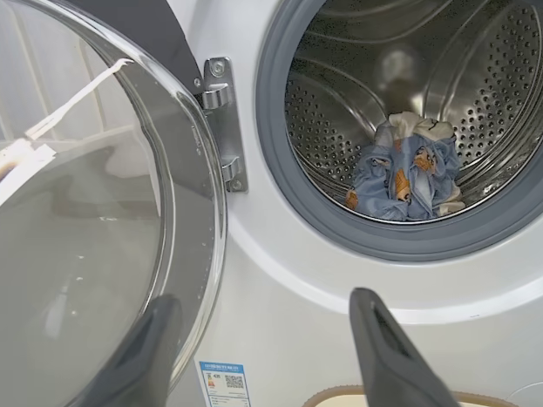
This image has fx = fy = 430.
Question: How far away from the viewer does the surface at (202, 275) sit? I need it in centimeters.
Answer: roughly 30.6 centimeters

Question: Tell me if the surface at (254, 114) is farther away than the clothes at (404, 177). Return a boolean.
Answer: false

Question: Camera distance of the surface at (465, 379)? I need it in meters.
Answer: roughly 0.489 meters

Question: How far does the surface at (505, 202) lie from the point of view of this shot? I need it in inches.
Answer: roughly 16.8 inches

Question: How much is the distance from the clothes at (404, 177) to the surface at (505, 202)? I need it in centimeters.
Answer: roughly 13.5 centimeters

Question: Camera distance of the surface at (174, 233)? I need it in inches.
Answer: roughly 12.7 inches

